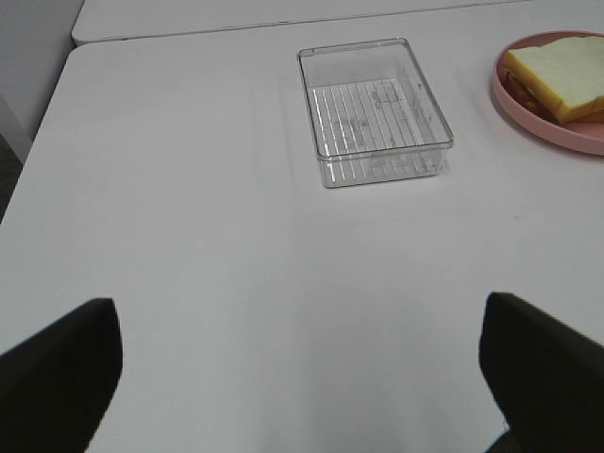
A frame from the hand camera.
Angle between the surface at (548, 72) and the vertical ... 75 degrees
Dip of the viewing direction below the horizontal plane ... 52 degrees
